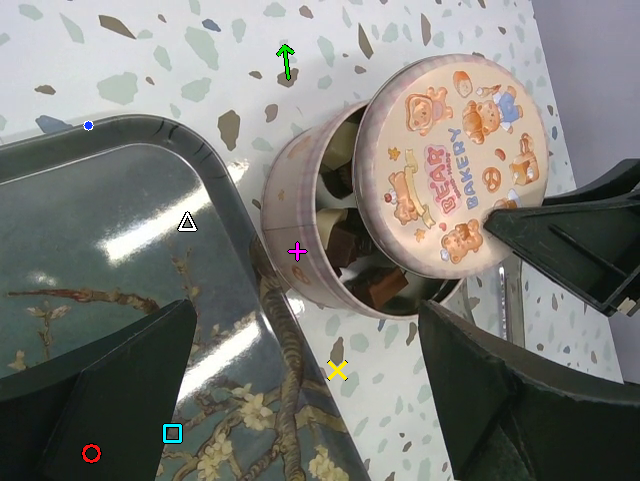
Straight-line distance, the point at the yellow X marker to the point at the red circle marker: 0.215 metres.
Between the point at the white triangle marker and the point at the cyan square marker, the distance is 0.119 metres.
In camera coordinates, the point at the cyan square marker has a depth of 0.215 metres.
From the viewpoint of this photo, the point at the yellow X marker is 0.283 metres away.
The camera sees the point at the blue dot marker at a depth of 0.185 metres.
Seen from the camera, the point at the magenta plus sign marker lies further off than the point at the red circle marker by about 0.135 metres.
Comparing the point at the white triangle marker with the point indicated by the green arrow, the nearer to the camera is the point at the white triangle marker.
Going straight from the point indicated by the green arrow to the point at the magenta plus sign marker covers 0.147 metres.
